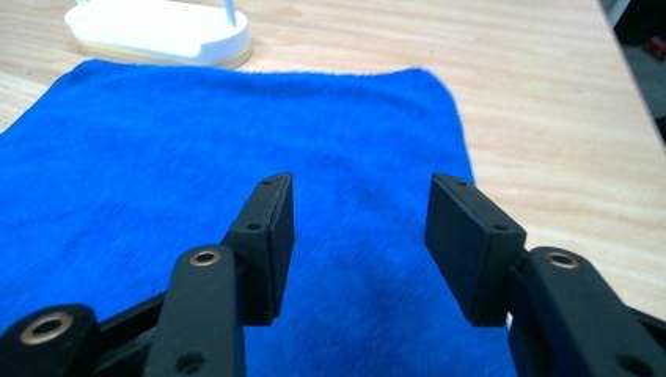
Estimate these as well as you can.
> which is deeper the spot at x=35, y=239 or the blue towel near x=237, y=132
The blue towel near x=237, y=132.
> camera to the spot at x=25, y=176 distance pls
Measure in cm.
Approximately 19.6 cm.
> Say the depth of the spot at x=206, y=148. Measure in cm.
Approximately 21.7 cm.
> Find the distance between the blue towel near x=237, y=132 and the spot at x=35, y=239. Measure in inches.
Approximately 4.8 in.
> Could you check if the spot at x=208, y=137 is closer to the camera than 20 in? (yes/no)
Yes.
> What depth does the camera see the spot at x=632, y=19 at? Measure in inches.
Approximately 63.0 in.
